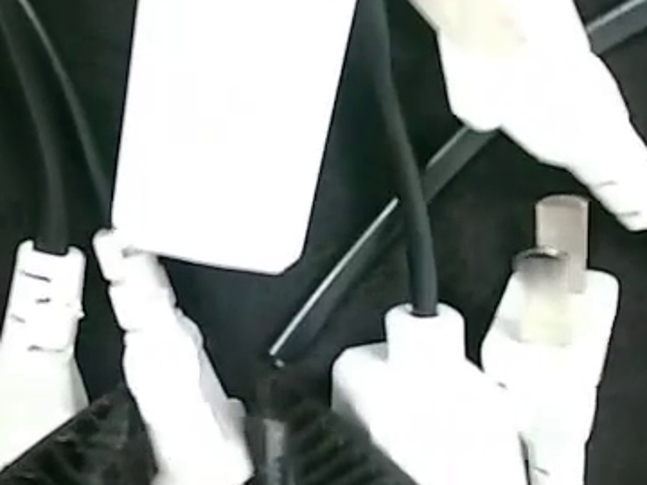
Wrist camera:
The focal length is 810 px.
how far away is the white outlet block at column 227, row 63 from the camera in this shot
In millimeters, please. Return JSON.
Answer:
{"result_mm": 87}
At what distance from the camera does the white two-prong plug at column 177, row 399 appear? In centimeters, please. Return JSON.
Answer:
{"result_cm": 11.0}
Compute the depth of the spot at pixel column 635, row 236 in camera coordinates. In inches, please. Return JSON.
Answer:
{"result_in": 5.0}
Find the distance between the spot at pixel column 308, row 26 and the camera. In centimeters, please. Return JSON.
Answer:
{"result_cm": 8.7}
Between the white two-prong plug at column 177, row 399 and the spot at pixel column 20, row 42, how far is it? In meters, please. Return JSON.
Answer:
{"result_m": 0.052}
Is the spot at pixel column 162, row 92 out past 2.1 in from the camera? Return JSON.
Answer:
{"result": true}
